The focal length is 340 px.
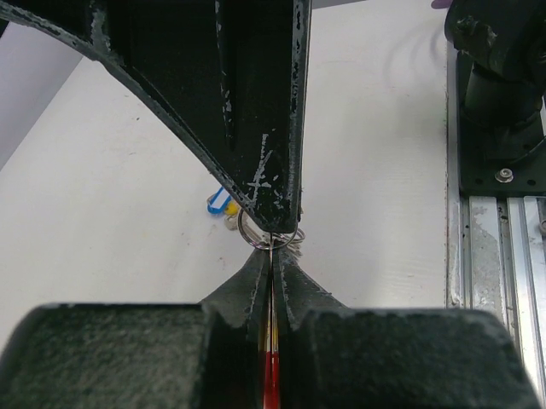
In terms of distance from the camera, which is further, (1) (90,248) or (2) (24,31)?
(2) (24,31)

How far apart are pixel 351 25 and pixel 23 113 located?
2.024 feet

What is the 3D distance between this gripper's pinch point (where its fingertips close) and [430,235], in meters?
0.205

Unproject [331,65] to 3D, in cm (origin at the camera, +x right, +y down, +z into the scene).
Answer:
(7.9, -19.4, 45.3)

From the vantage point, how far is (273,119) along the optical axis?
0.107 metres

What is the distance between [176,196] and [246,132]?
1.082 ft

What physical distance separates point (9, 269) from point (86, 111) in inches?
11.70

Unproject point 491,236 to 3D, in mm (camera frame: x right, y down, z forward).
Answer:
(188, 25, 285)

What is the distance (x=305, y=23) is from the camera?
0.292 feet

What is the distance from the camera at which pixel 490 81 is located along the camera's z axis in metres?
0.281

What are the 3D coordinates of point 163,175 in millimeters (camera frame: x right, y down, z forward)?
(-147, -44, 446)

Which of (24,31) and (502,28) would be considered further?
(24,31)

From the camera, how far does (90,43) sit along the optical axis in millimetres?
97

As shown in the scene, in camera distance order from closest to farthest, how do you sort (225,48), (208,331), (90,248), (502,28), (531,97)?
(208,331) < (225,48) < (502,28) < (531,97) < (90,248)

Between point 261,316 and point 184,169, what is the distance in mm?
390

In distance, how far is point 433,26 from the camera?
1.410 ft

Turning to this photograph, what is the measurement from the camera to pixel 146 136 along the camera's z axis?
500mm

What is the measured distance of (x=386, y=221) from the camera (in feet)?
1.044

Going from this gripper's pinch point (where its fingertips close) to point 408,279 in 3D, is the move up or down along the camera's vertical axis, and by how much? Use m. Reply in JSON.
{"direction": "down", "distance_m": 0.044}

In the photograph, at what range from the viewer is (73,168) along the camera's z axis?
517 millimetres

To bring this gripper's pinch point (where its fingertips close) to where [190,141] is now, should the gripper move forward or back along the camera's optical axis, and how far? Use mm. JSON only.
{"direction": "back", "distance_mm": 37}

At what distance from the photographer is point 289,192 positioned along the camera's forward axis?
11.3 cm

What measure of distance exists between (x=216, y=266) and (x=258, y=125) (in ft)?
0.865

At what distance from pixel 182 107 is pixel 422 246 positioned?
0.256 m

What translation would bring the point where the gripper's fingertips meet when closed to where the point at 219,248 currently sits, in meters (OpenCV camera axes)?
(-0.058, 0.026, 0.211)

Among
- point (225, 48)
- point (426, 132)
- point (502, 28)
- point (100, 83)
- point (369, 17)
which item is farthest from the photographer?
point (100, 83)
